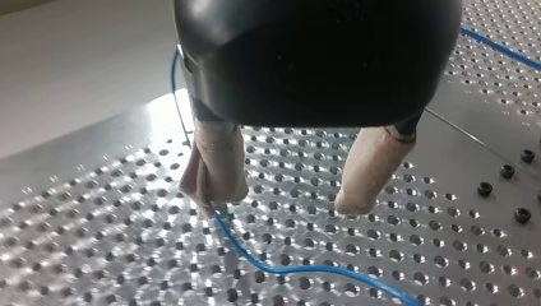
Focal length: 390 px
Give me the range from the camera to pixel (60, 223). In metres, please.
0.27 metres
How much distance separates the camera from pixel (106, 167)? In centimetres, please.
31 centimetres
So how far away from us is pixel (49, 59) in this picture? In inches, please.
17 inches
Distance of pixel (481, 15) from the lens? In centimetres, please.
49 centimetres
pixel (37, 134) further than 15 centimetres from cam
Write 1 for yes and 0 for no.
1
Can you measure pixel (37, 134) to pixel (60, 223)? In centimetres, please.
11 centimetres
